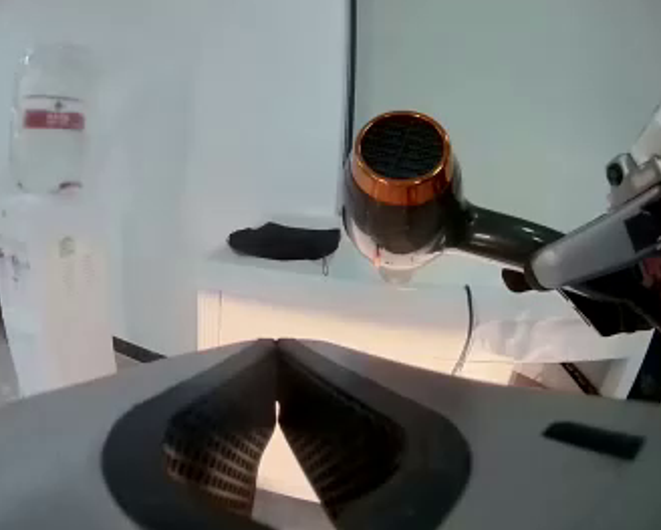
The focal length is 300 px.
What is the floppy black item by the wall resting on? A white ledge
Give the depth of the spot at pixel (166, 7) relative to the camera. 82.8 cm
Camera-to-spot at pixel (432, 325) range? 54.0 cm
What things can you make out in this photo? There's a hair dryer, a robot arm holding it, a dark cloth-like item on a white ledge, a large clear bottle with a label, and gripper jaws in front.
Checking: how far is the point @ (283, 242) from my camera right now? 75.6 cm
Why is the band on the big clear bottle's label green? It isn't green; the band on the label is red.
